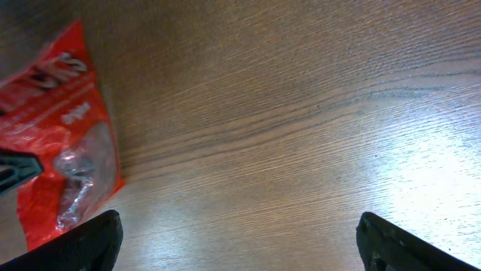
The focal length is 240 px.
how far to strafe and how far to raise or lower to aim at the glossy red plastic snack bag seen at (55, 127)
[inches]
5.4 left, 0.0 up
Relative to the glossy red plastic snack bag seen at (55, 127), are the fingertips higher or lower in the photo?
lower
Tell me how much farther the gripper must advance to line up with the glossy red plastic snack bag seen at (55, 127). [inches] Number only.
3.7
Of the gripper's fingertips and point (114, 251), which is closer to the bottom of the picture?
point (114, 251)
